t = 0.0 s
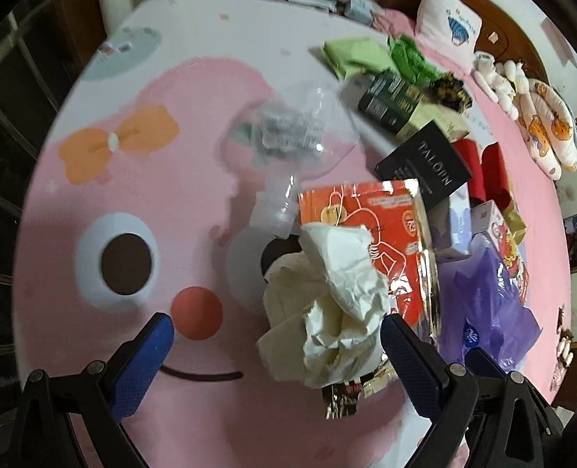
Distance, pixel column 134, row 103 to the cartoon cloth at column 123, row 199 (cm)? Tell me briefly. Around 9.7 cm, point to point.
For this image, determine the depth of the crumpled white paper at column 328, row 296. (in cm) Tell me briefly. About 11.4 cm.
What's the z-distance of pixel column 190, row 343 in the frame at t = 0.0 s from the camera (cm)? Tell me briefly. Maybe 14.3 cm.
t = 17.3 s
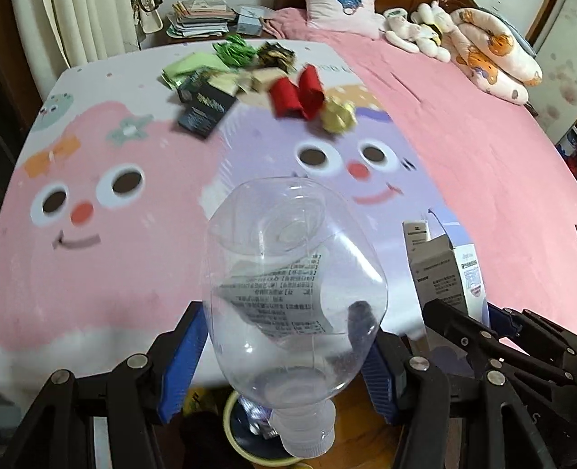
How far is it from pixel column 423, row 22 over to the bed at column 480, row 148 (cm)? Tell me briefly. Straight line: 97.6 cm.
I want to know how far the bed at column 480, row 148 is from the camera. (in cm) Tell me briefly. The depth is 76.2 cm.
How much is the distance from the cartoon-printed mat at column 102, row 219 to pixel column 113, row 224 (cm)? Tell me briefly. The distance is about 1.8 cm.
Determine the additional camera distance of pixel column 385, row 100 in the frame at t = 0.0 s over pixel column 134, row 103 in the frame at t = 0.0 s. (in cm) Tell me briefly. Roughly 3.4 cm.
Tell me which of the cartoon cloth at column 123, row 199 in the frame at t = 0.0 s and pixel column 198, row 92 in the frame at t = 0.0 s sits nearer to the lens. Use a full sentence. Pretty sure it's the cartoon cloth at column 123, row 199 in the frame at t = 0.0 s.
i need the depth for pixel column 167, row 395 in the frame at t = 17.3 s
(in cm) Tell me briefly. Maybe 6.4 cm.
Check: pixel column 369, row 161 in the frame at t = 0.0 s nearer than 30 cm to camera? yes
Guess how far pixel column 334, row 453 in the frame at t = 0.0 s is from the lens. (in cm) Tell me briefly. Approximately 14.5 cm.
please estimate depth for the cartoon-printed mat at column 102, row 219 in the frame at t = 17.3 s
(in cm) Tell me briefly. 27.3 cm or so.
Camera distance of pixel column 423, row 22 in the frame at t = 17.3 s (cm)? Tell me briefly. It's 111.3 cm away.
